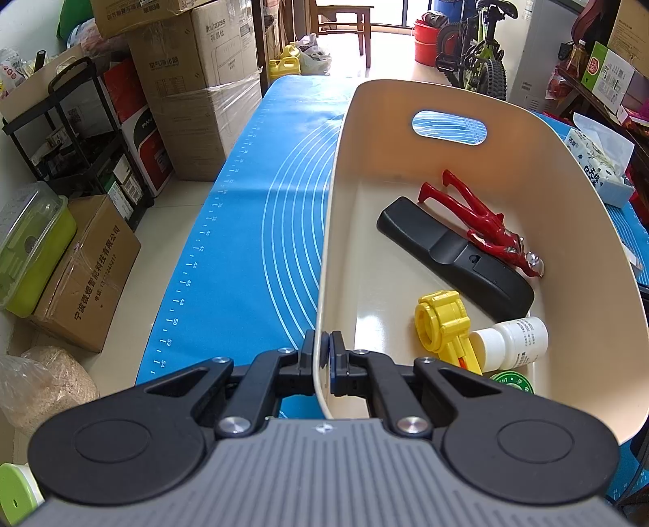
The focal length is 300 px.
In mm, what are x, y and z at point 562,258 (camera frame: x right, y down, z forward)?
(207, -6, 205)

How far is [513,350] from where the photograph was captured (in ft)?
0.59

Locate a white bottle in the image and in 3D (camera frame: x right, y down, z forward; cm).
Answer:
[513,339], at (13.4, 5.3, 18.2)

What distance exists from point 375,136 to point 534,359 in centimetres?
24.8

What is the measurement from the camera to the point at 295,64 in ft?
3.93

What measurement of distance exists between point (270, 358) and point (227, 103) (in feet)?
3.12

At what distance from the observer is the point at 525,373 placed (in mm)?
198

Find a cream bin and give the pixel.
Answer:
(588, 260)

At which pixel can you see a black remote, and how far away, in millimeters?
(454, 256), 249 millimeters

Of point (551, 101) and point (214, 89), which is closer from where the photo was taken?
point (214, 89)

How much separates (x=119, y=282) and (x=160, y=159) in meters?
0.48

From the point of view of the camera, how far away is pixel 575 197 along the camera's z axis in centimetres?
18.6

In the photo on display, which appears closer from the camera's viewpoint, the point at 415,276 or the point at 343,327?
the point at 343,327

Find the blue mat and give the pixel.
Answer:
(252, 227)

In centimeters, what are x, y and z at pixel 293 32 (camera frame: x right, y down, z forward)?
(-19.8, -143.1, 145.1)

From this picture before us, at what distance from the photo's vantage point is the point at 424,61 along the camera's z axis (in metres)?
1.71

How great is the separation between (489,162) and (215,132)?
82.2 cm

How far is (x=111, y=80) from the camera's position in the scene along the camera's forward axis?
59.4cm

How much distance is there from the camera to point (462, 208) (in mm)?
268

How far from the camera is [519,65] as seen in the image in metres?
0.98

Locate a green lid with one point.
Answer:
(511, 383)

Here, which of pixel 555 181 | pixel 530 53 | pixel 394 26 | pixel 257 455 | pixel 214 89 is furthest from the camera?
pixel 394 26
